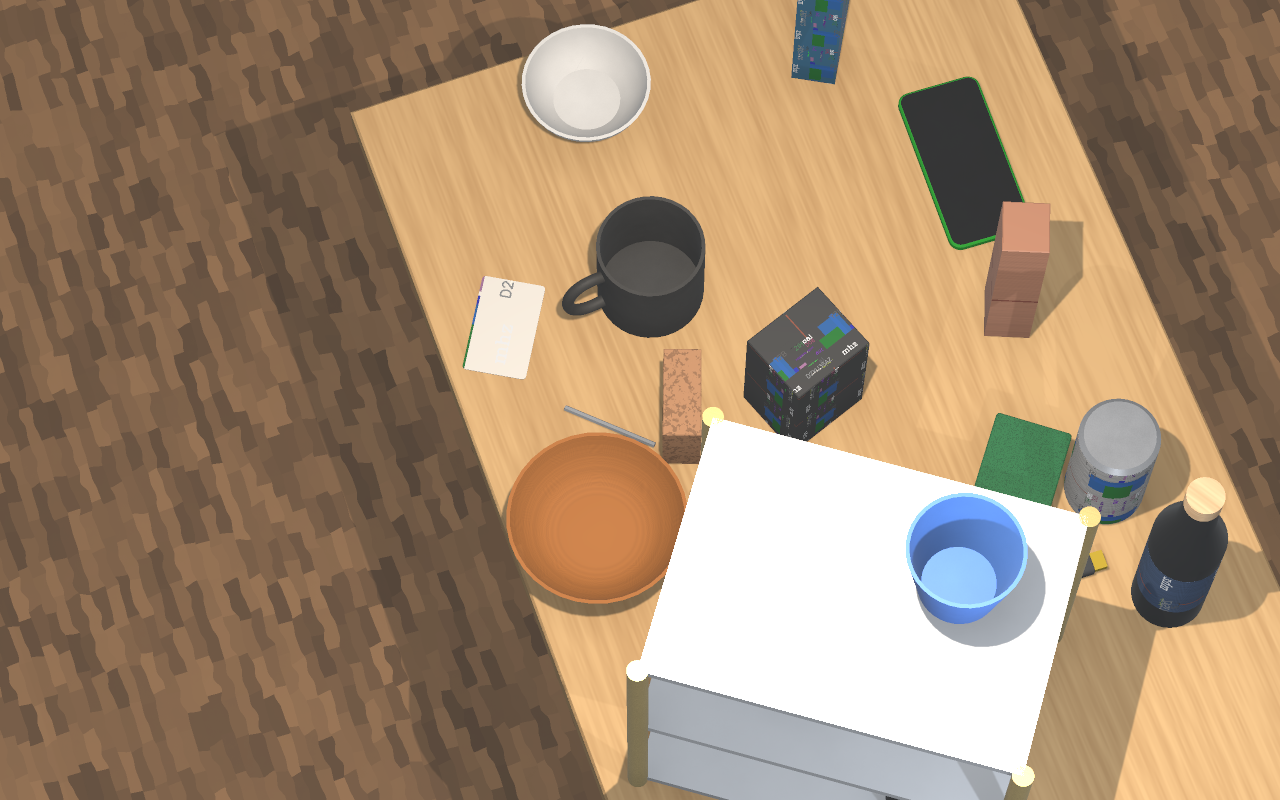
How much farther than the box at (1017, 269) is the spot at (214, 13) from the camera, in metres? 1.10 metres
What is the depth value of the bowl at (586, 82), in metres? 3.34 metres
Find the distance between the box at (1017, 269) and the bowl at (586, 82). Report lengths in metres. 0.44 metres
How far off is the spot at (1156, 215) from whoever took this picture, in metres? 4.13 metres
